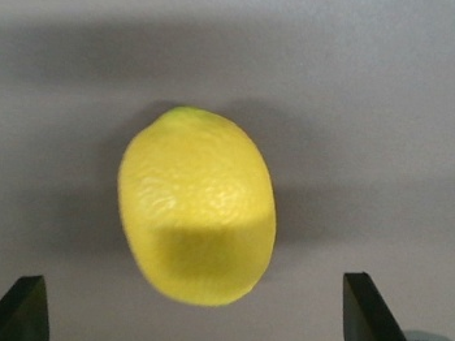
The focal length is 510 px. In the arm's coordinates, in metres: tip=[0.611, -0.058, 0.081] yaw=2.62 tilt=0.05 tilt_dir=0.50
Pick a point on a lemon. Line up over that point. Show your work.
Lemon: at (195, 186)
Spot straight below the gripper: (203, 234)
Offset right in the image ~ -0.002 m
Offset up in the image ~ 0.018 m
Image right, in the arm's axes = (cos(yaw), sin(yaw)) = (cos(2.62), sin(2.62)) = (-0.867, 0.498)
Image up, in the arm's axes = (-sin(yaw), cos(yaw)) = (-0.498, -0.867)
Move = offset right * image right + offset up * image up = -0.002 * (-0.867, 0.498) + 0.018 * (-0.498, -0.867) = (-0.007, -0.017) m
Target = tip + move = (0.611, -0.058) + (-0.007, -0.017) = (0.604, -0.075) m
Length of the move = sqrt((-0.007)**2 + (-0.017)**2) = 0.018 m
Lined up before moving (within 0.02 m)? 0.018 < 0.02, so yes
